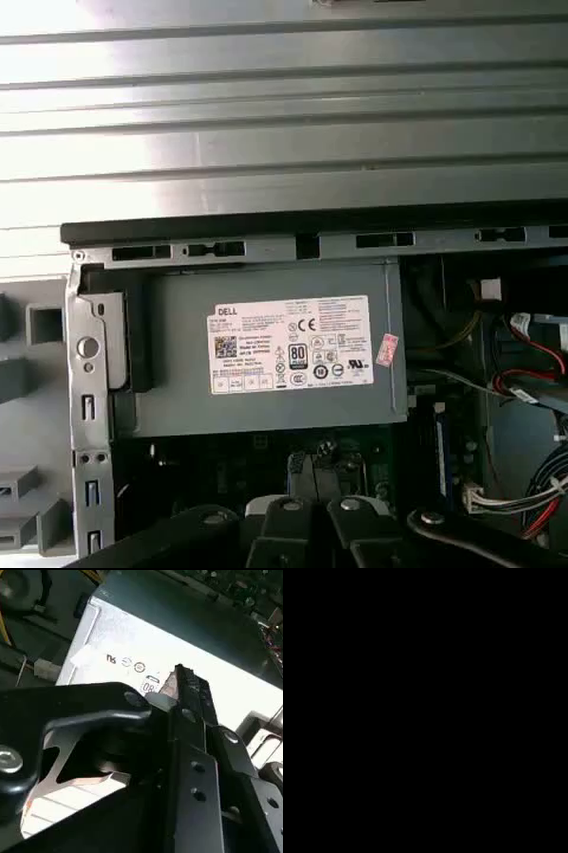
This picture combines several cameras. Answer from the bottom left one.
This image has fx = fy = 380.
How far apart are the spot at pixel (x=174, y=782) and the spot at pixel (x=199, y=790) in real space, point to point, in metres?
0.006 metres
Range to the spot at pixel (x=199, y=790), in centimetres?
8.6 centimetres
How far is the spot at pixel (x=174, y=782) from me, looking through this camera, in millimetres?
86 millimetres
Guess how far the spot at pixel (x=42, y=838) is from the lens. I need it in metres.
0.069 metres
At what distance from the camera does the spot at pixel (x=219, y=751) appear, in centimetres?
11.7 centimetres
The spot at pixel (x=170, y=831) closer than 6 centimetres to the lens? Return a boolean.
False
